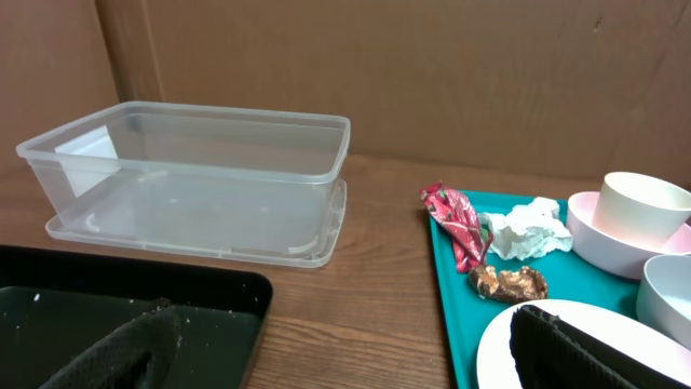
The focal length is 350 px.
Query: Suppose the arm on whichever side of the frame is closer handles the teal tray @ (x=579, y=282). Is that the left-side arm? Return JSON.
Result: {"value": "no"}
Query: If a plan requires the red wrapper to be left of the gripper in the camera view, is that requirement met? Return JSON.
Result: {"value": "no"}
